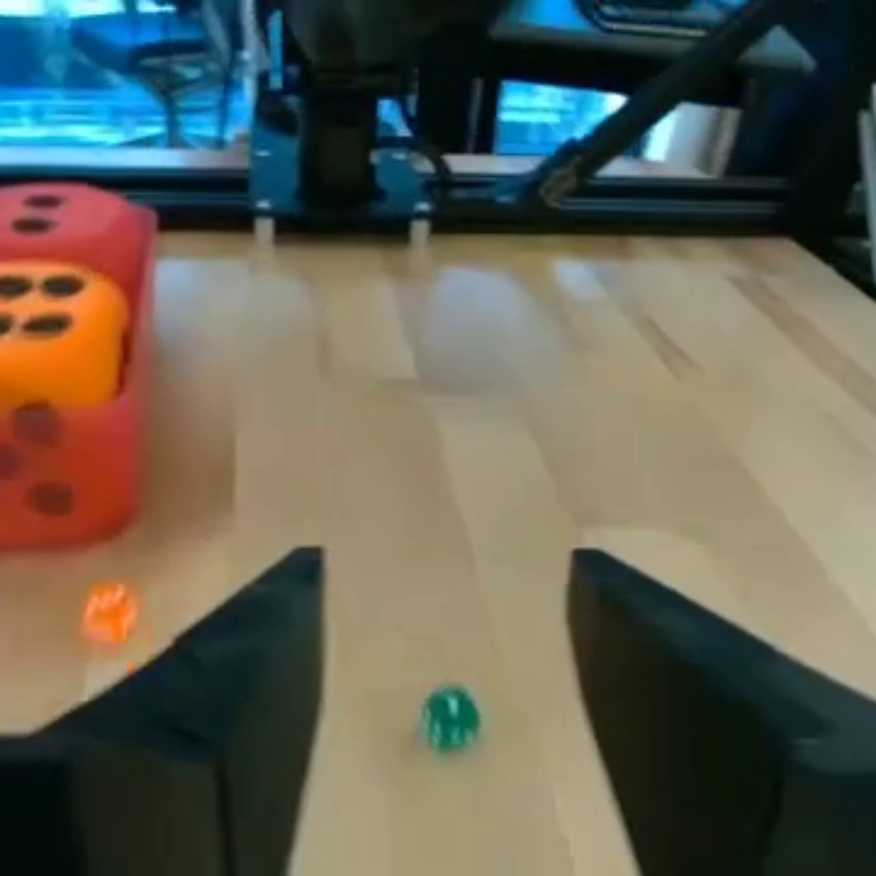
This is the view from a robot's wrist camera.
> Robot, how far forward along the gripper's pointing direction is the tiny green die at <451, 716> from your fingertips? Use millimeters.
105 mm.
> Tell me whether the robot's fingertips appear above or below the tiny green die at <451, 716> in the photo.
Above.
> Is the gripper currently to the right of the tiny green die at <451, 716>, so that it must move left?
No.
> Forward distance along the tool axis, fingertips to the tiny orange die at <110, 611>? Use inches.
5.5 in.
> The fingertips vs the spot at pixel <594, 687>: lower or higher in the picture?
Higher.
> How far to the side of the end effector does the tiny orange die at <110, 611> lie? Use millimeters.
100 mm to the left.
